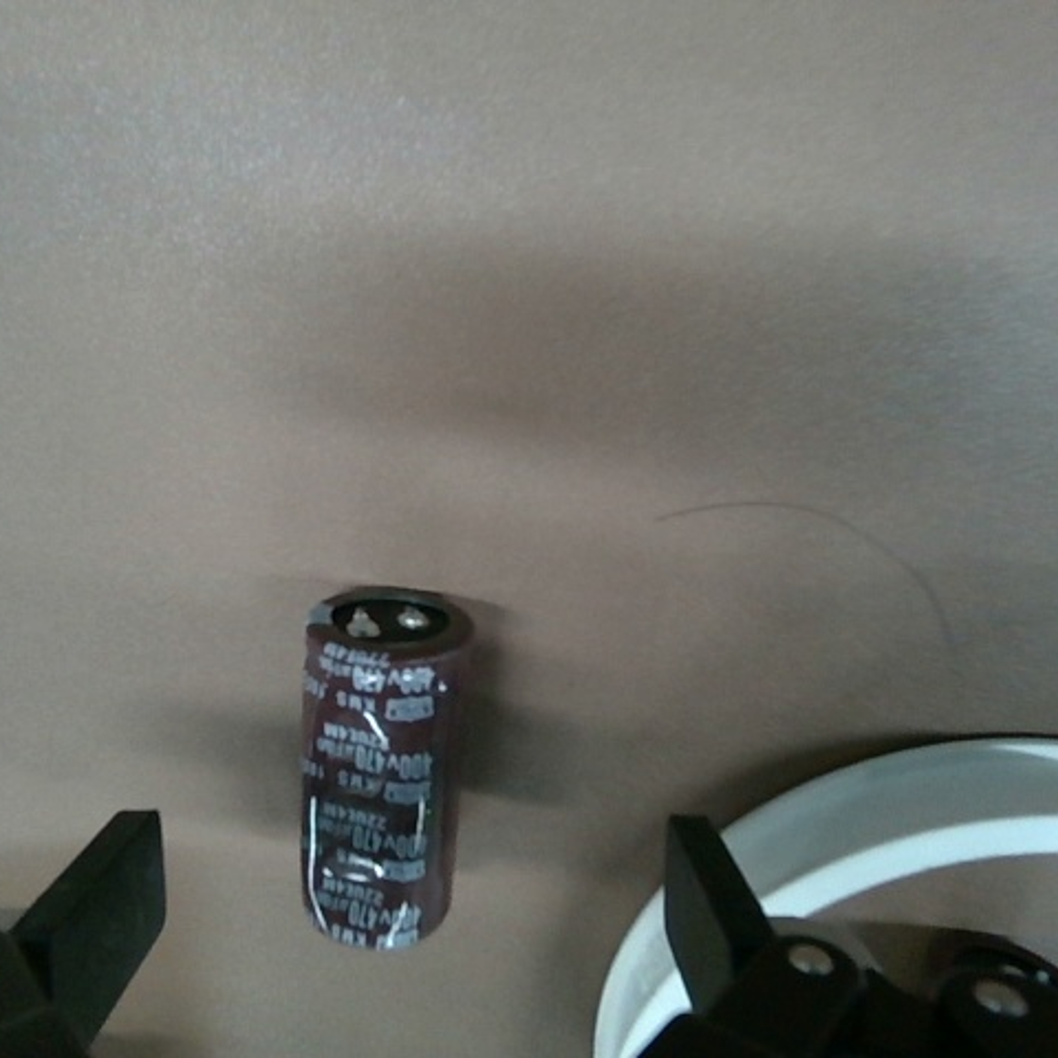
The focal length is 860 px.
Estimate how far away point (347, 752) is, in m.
0.148
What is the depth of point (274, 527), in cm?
16.3
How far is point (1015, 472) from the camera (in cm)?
15.0
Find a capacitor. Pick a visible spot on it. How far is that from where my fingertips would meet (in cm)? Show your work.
Where the fingertips would meet: pixel (414, 861), depth ≈ 16.4 cm
Capacitor: pixel (389, 649), depth ≈ 14.3 cm
Ahead = object depth - fingertip depth = 14.3 - 16.4 = -2.1 cm
Right of the fingertips ≈ -0.3 cm
Down from the fingertips ≈ -4.4 cm
Straight-line distance = sqrt(ahead^2 + right^2 + down^2) = sqrt((-2.1)^2 + (-0.3)^2 + (-4.4)^2) = 4.9 cm
